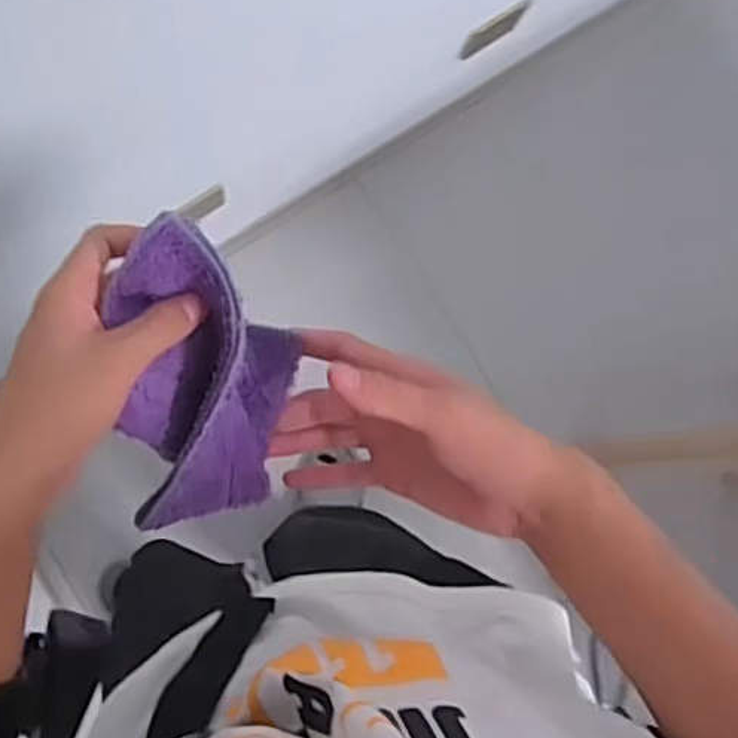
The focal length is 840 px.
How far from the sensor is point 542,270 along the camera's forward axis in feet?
4.984

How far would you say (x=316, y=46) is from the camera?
3.789 feet

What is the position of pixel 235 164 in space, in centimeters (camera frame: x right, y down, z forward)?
(-18.4, -27.8, 112.6)

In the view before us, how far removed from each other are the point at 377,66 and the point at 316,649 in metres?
1.008

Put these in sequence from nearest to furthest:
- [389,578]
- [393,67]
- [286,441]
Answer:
1. [286,441]
2. [389,578]
3. [393,67]

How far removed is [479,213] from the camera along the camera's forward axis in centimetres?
150.4

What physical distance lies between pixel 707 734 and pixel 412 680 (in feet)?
0.426

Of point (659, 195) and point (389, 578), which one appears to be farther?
point (659, 195)

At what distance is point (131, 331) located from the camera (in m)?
0.363

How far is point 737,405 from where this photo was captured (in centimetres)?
156.4

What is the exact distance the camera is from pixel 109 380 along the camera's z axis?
35.4 cm

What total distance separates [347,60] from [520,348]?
0.578 m

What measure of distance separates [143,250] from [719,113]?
4.576 feet

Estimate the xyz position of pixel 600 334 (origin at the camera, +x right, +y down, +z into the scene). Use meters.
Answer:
(0.370, -0.059, 1.526)

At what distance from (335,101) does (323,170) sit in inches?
3.79

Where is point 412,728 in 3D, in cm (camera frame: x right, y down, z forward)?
(1.5, 14.8, 35.8)

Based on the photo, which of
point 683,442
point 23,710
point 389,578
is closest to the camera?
point 23,710

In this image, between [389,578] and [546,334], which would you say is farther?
[546,334]

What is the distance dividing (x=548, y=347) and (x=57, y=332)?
1.239 m

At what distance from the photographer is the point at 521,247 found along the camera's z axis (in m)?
1.516

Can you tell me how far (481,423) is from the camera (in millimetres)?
420

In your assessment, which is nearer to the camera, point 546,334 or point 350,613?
point 350,613

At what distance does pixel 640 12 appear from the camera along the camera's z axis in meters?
1.488
